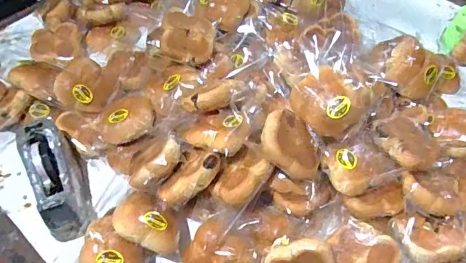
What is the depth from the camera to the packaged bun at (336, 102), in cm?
71.0
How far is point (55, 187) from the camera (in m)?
0.71
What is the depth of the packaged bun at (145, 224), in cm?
69.4
